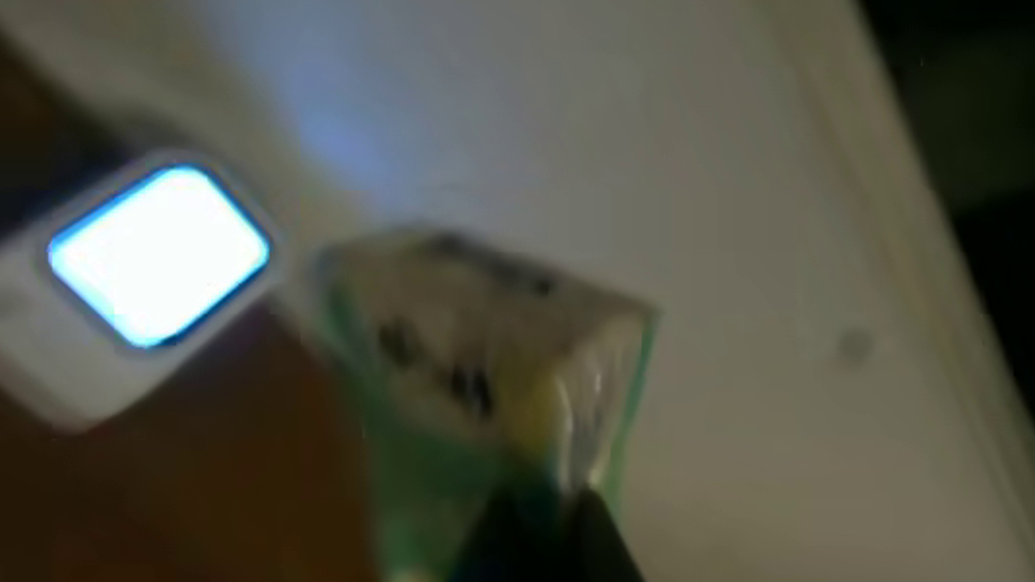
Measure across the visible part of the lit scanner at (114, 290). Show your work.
Actual span ≈ 9.7 cm
Opposite edges: (54, 210), (173, 370)
Span in the image = √((173 − 54)² + (370 − 210)²) = 199 px
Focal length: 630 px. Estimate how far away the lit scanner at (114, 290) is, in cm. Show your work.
Distance = focal length × actual span / span in the image = 630 × 9.7 / 199 = 30.7 cm
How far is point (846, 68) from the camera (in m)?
0.264
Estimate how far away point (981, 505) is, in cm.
37.8
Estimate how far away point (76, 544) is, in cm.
32.1
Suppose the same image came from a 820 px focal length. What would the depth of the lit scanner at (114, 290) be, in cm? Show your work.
Distance = focal length × actual span / span in the image = 820 × 9.7 / 199 = 40.0 cm
